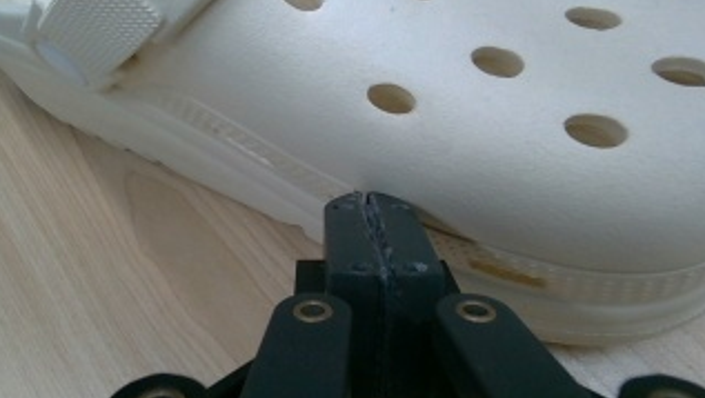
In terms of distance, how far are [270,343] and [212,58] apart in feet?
0.291

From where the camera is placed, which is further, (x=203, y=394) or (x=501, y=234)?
(x=501, y=234)

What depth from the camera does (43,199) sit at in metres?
0.175

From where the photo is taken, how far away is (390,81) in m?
0.095

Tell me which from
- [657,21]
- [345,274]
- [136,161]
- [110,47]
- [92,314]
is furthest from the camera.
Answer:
[136,161]

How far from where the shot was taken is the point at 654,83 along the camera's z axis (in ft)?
0.316

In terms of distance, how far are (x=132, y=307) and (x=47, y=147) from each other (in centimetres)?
8.3

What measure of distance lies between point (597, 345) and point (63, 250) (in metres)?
0.166

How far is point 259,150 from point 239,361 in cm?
6.3

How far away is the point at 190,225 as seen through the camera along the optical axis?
16.2 cm

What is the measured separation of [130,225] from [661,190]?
15.3cm

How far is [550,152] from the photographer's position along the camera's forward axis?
8.9cm

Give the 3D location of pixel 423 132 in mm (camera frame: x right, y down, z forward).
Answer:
(13, -13, 94)

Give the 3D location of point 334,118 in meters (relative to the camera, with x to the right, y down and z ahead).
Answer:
(-0.004, -0.016, 0.097)

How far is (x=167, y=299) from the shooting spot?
0.151 metres

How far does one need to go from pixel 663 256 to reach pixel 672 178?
0.030 m

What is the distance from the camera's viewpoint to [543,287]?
100 mm

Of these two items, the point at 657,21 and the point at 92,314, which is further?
the point at 92,314

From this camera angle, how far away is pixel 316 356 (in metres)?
0.061

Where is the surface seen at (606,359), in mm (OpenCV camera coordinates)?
(56, 36, 110)

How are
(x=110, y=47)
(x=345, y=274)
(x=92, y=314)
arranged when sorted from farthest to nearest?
1. (x=92, y=314)
2. (x=110, y=47)
3. (x=345, y=274)

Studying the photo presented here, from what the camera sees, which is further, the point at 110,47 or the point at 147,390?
the point at 110,47

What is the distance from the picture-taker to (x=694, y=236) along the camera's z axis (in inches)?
4.24
